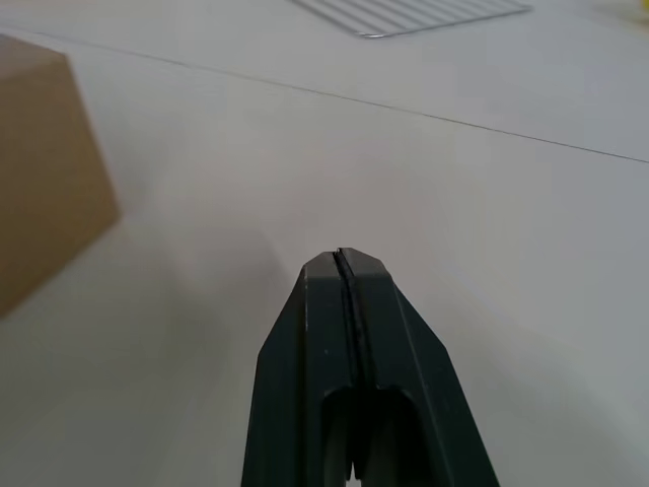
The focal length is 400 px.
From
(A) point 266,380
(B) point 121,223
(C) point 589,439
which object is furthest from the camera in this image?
(B) point 121,223

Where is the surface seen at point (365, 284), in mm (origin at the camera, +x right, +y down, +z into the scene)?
(8, 7, 72)

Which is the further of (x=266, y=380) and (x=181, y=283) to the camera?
(x=181, y=283)

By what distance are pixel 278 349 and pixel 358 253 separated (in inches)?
1.18

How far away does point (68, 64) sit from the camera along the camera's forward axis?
0.382 ft

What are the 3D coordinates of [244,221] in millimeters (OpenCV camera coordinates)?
(-30, -9, 162)

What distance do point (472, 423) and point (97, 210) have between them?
146mm

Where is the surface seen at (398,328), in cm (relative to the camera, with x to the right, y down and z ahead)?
(1.3, 1.4, 6.5)

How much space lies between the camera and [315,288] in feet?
0.238

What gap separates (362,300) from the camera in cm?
6.9

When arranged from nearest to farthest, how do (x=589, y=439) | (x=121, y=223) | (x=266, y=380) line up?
1. (x=266, y=380)
2. (x=589, y=439)
3. (x=121, y=223)

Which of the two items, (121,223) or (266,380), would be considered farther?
(121,223)

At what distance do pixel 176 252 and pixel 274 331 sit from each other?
0.094 m

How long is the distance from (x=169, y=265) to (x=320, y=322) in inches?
3.78

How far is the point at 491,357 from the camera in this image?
125mm

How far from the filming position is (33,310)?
0.424 ft

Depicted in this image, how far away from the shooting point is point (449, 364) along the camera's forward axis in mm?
63

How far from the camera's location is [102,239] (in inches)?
6.04

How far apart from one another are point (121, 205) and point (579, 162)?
0.236 m

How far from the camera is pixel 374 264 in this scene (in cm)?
8.0

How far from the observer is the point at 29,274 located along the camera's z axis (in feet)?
0.433
